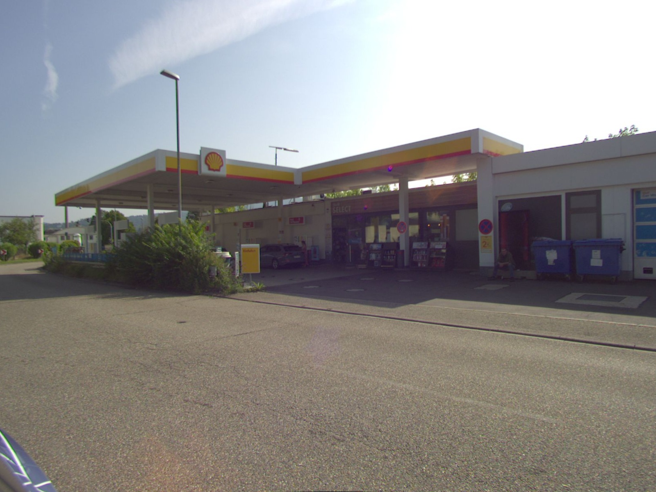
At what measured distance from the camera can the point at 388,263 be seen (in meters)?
21.5

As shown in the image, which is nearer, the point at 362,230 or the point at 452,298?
the point at 452,298

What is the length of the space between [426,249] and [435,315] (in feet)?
34.7

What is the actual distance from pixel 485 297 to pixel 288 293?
650 cm

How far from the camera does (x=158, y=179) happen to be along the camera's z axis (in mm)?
19498

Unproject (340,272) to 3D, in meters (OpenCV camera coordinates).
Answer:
(0.69, 1.43, 22.57)

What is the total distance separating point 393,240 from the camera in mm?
21703

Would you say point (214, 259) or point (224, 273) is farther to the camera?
point (214, 259)

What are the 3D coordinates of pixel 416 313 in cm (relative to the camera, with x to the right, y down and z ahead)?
(207, 152, 948)

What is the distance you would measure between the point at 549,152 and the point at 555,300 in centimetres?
587

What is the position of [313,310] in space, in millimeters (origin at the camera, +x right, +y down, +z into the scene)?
(-373, 1587, 10333)

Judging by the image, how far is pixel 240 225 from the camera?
32555 millimetres

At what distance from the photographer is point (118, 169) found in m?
20.1

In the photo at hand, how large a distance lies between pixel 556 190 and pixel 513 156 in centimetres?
190

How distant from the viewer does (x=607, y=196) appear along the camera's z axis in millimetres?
12896

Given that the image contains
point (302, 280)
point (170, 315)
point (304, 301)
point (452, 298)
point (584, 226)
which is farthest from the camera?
point (302, 280)

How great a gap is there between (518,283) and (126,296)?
13707 millimetres

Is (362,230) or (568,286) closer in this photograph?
(568,286)

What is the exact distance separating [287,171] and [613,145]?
46.5 feet

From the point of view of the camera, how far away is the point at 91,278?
21.4 meters

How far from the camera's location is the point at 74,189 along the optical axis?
86.0 feet

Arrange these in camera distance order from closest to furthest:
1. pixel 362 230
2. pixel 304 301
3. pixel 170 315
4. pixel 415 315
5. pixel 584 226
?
pixel 415 315 < pixel 170 315 < pixel 304 301 < pixel 584 226 < pixel 362 230

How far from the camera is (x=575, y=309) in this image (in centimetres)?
907
